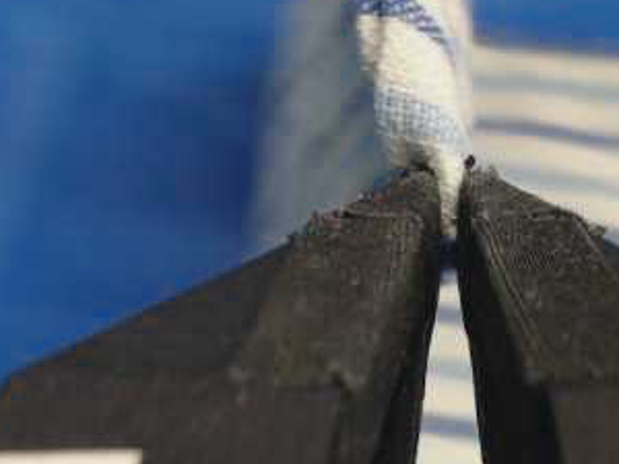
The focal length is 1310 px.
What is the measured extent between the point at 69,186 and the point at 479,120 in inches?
4.16

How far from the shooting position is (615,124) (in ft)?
1.032

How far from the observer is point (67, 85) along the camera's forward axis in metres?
0.354

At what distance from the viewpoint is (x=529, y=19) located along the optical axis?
34.6 cm

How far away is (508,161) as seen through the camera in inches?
12.17

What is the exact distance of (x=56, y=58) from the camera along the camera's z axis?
0.358m

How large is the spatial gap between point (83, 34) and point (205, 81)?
0.127ft

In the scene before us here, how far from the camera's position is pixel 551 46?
13.00 inches

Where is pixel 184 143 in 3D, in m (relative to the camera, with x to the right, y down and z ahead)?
(-0.032, -0.023, 0.341)

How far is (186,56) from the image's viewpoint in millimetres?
354

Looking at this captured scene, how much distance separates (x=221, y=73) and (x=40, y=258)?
68 millimetres

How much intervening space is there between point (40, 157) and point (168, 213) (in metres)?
0.039

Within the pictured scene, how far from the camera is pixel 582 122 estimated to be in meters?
0.314

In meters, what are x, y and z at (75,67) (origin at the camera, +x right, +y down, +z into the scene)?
(-0.063, -0.044, 0.357)

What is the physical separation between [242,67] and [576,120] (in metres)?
0.092

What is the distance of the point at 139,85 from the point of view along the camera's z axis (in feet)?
1.152

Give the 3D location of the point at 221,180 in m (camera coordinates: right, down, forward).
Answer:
(-0.022, -0.013, 0.334)
